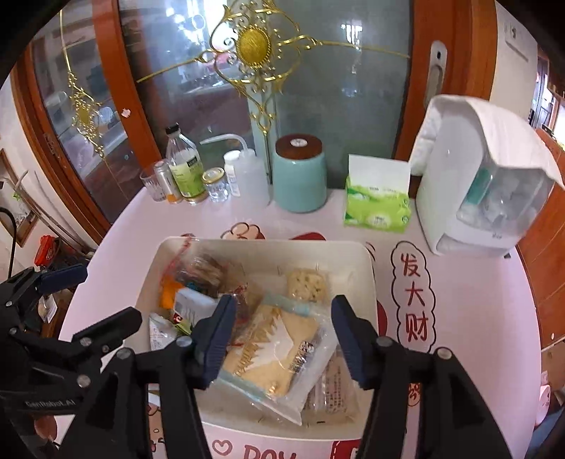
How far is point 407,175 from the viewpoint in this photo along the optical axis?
352 millimetres

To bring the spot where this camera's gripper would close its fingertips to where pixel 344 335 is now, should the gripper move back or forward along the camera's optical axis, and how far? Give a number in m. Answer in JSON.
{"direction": "back", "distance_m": 0.037}

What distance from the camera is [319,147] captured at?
0.357 metres

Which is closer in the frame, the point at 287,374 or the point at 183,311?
the point at 287,374

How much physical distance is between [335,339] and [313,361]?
0.038m

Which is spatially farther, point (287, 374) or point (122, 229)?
point (122, 229)

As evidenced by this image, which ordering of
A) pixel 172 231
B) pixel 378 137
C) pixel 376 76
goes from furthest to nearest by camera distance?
pixel 172 231 → pixel 378 137 → pixel 376 76

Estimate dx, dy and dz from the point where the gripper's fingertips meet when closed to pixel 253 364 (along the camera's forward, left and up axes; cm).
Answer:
(9.4, 3.6, -10.6)

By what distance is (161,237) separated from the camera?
435 millimetres

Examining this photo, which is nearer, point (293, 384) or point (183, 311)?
point (293, 384)

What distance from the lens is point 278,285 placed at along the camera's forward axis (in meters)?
0.340

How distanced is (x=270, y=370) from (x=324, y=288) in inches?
5.92

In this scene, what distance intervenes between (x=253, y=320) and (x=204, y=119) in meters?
0.435

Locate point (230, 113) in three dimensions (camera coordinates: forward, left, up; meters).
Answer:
(0.401, 0.116, 0.282)

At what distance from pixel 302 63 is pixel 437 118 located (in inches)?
10.34

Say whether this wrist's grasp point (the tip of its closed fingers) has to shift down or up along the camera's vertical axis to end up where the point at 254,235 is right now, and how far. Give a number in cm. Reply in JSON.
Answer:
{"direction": "up", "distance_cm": 5.0}

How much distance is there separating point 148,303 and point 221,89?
0.425m

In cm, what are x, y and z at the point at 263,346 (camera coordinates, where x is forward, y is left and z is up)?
(23.3, 2.4, -12.2)

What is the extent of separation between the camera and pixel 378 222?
37.4cm

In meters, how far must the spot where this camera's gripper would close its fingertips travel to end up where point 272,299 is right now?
0.165

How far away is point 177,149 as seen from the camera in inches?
15.41

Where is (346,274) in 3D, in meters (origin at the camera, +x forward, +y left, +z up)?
(0.330, -0.099, -0.050)

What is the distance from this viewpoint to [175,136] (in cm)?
37.0

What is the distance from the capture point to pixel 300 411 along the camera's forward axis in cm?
17.9

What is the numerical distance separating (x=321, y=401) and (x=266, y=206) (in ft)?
1.246

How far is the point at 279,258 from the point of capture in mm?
319

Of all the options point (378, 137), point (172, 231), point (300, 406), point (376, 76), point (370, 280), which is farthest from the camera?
point (172, 231)
